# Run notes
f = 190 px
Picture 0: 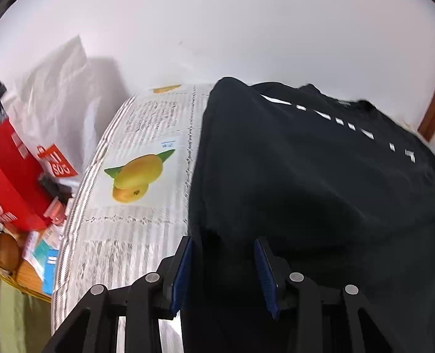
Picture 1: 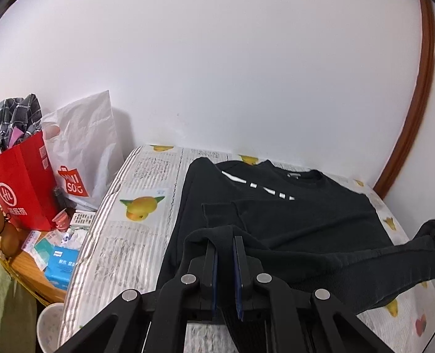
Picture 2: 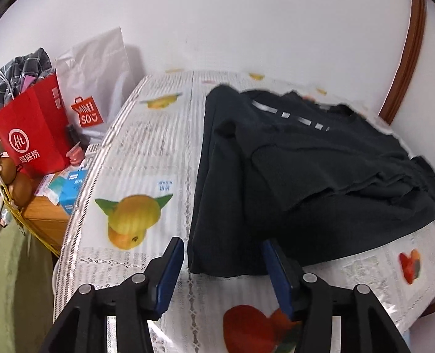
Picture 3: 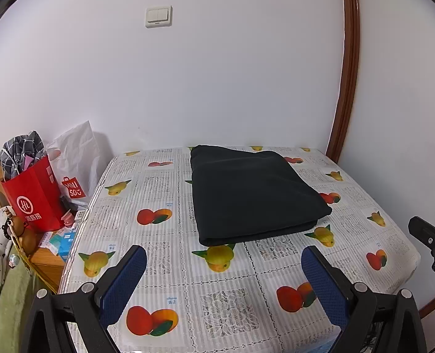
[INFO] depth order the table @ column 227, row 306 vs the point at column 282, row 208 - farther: The point at column 282, row 208
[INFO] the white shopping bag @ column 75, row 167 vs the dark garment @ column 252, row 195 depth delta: 13.8 centimeters
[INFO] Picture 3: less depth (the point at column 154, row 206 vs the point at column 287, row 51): The point at column 154, row 206
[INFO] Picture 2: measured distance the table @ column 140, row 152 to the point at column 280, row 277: 22.2 centimeters
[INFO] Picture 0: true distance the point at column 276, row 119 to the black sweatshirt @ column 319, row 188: 10.9 centimeters
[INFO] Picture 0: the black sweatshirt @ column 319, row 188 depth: 15.3 centimeters
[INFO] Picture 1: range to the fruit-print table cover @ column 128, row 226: 27.6 centimeters
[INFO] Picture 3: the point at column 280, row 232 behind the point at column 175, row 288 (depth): 9.7 centimeters
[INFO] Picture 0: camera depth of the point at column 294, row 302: 5.8 centimeters
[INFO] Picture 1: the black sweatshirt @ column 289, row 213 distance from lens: 34.1 centimeters
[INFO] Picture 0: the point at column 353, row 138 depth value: 22.1 centimeters
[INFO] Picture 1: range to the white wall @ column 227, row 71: 41.0 centimeters
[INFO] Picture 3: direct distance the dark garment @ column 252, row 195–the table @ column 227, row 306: 22.8 centimeters
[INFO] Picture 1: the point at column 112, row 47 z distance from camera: 36.0 centimeters
